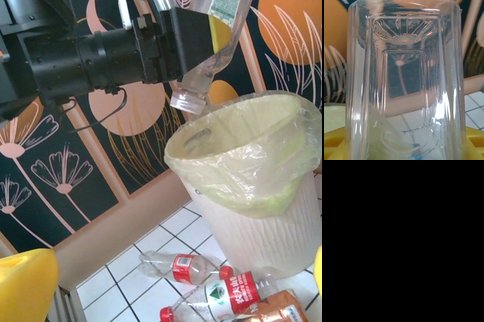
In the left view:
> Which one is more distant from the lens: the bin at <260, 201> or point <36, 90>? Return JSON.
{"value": "bin at <260, 201>"}
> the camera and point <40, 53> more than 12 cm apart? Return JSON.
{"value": true}
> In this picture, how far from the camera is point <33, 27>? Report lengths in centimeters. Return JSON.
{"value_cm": 25.0}
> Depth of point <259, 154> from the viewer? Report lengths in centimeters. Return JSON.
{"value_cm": 35.2}
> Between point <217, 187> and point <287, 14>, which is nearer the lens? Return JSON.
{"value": "point <217, 187>"}
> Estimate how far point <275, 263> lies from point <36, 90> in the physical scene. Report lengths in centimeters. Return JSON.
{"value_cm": 47.1}
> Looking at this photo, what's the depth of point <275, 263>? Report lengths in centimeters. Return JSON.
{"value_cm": 47.2}
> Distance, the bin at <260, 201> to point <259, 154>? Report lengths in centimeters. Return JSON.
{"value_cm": 7.1}
